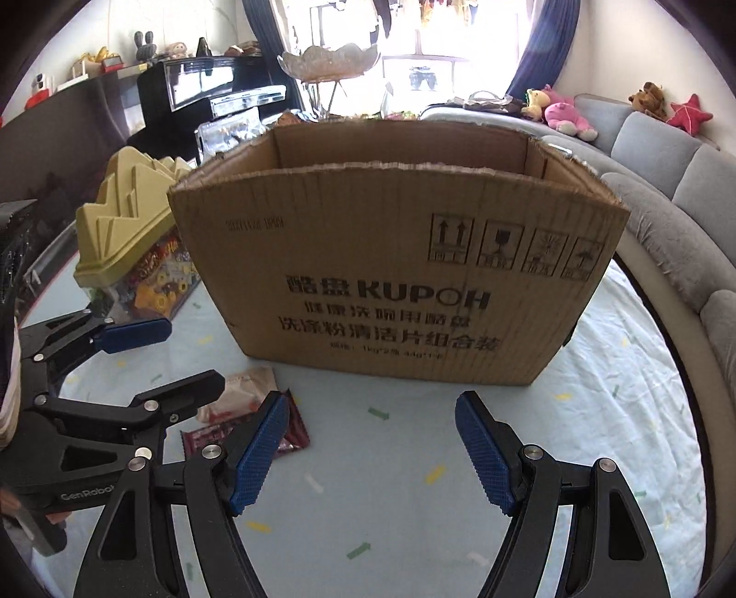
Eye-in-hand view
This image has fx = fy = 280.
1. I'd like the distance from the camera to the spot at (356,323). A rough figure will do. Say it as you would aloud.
sixteen centimetres
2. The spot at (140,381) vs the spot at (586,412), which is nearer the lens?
the spot at (586,412)
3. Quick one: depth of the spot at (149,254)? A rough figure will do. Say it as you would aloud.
twenty-two centimetres
